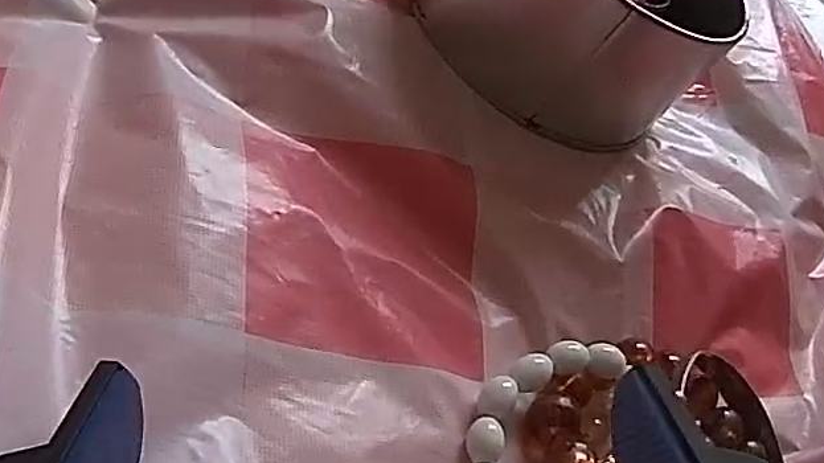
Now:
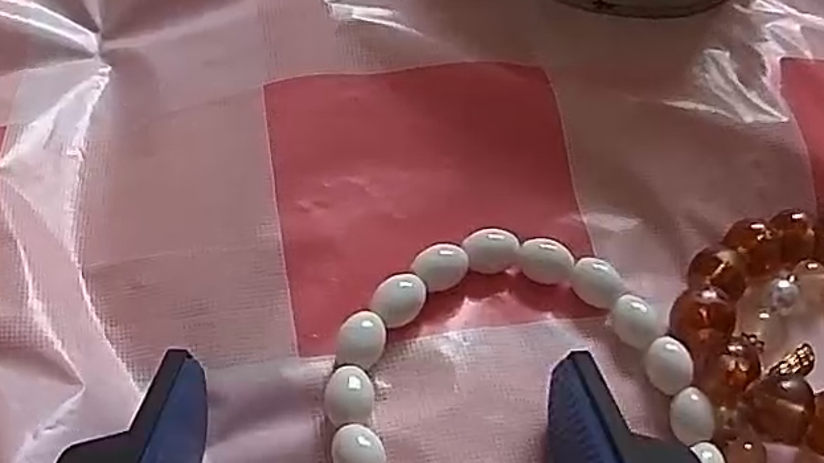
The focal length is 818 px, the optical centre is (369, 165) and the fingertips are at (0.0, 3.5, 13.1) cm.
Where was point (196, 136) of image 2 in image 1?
[167, 131]
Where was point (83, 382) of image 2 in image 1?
[49, 324]
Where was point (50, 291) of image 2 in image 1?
[27, 231]
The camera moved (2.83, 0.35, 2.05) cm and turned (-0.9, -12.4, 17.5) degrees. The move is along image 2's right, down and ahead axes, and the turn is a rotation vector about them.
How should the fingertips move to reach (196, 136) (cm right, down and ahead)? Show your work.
Same point in image 1: (167, 131)
Lens distortion: small
Without the rotation = (167, 131) rotated by (0.9, 12.4, -17.5) degrees = (343, 154)
Disparity in x = 343 - 196 = 147 px
Pixels from centre = 343 - 369 = -26 px
Depth = (focal length * move right - pixels from centre * move ahead) / disparity = (818 * 2.83 - (-26) * 2.05) / 147 = (2314.94 - (-53.3)) / 147 = 2368.24 / 147 = 16.1 cm
Right of the camera = (x - centre x) * depth / focal length = (196 - 369) * 16.1 / 818 = -3.4 cm
Down from the camera = (y - centre y) * depth / focal length = (136 - 165) * 16.1 / 818 = -0.6 cm
From the fingertips = (right, down, depth) - fingertips = (-3.4, -0.6, 16.1) - (0.0, 3.5, 13.1) = (-3.4, -4.1, 3.0) cm
Between the fingers? no
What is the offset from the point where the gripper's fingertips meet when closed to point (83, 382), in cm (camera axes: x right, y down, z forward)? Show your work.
Same point in image 1: (49, 324)
Lens distortion: large, but it mostly cancels out here
Without the rotation = (49, 324) rotated by (0.9, 12.4, -17.5) degrees = (294, 361)
Disparity in x = 294 - 83 = 211 px
Pixels from centre = 294 - 369 = -75 px
Depth = (focal length * move right - pixels from centre * move ahead) / disparity = (818 * 2.83 - (-75) * 2.05) / 211 = (2314.94 - (-153.75)) / 211 = 2468.69 / 211 = 11.7 cm
Right of the camera: about -4.4 cm
Down from the camera: about 3.3 cm
From the fingertips = (right, down, depth) - fingertips = (-4.4, 3.3, 11.7) - (0.0, 3.5, 13.1) = (-4.4, -0.2, -1.4) cm
Between the fingers? maybe
